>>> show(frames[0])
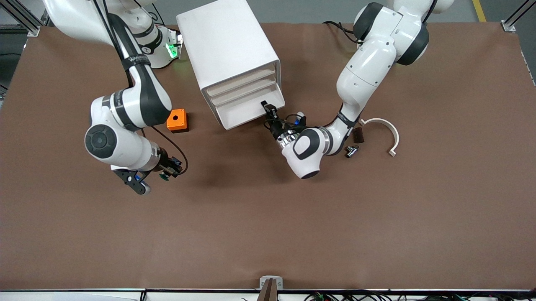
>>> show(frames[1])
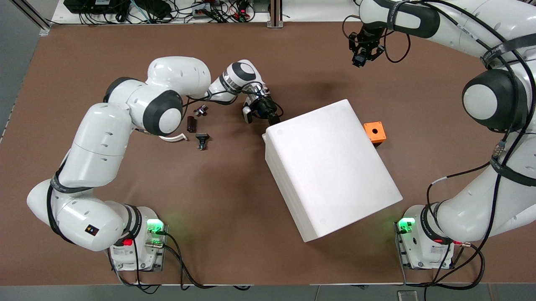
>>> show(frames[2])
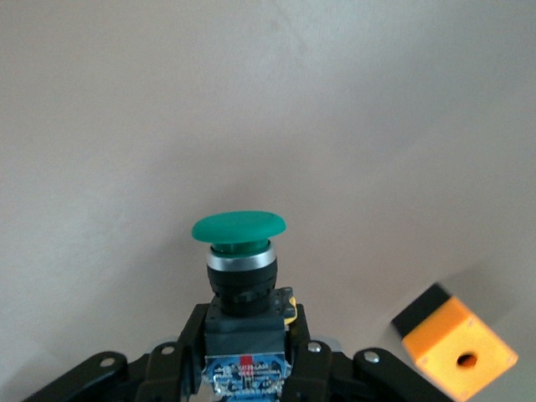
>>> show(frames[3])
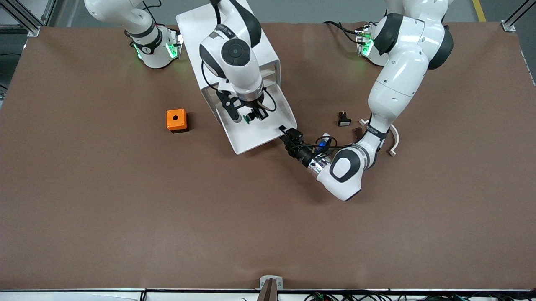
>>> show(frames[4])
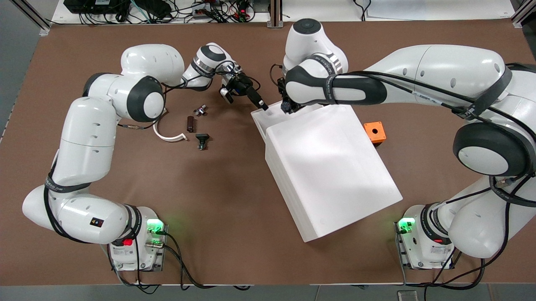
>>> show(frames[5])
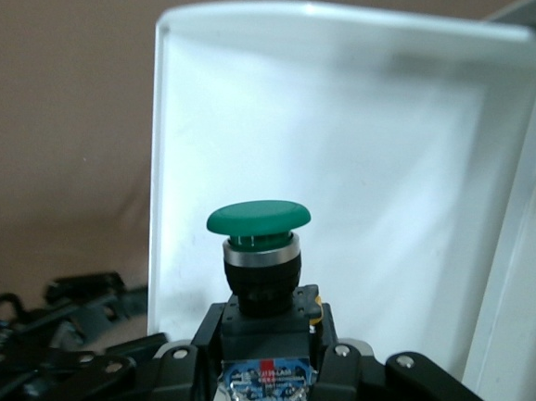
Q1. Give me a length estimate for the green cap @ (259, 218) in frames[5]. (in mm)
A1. 37

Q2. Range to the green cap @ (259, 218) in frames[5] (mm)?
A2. 130

